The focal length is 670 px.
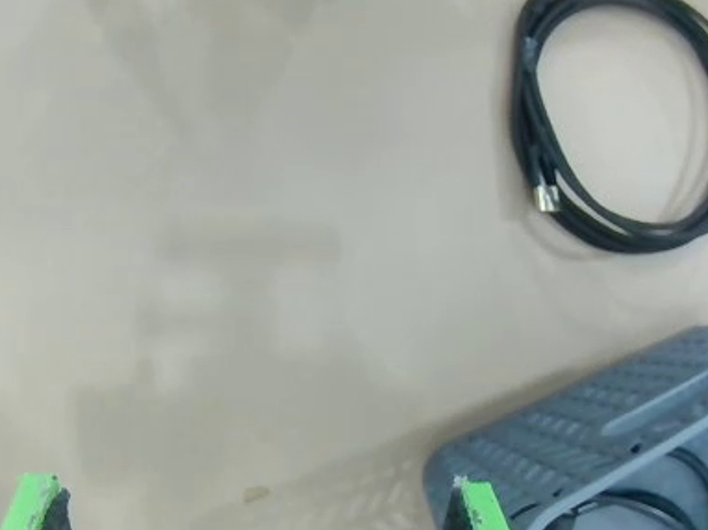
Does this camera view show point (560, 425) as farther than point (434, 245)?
No

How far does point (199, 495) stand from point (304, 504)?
0.051 m

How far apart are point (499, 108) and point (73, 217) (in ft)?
0.712

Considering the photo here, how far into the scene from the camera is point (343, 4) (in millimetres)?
322

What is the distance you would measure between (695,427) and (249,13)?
0.268 m

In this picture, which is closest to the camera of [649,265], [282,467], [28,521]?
[28,521]

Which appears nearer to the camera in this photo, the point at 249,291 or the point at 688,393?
the point at 688,393

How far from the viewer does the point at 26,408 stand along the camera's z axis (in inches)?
11.09

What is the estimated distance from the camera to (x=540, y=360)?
337 mm

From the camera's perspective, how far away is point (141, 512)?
29.1 centimetres

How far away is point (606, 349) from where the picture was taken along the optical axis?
346 millimetres

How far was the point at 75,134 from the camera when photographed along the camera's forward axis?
29.2cm

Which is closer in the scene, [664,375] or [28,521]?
[28,521]

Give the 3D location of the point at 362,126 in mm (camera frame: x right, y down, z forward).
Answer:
(4, -67, 321)

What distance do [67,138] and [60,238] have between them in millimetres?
47

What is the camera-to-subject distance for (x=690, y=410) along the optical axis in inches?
9.25

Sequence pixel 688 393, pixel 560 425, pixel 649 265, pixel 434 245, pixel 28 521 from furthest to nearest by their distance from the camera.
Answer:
pixel 649 265, pixel 434 245, pixel 560 425, pixel 688 393, pixel 28 521

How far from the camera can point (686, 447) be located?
13.88 inches

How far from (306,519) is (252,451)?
0.143 ft

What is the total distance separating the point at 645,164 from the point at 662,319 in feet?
0.289

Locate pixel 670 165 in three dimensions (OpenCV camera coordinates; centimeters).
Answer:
(18.4, -5.9, 36.0)

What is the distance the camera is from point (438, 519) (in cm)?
30.9

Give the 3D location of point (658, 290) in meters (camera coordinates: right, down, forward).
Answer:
(0.173, 0.012, 0.355)
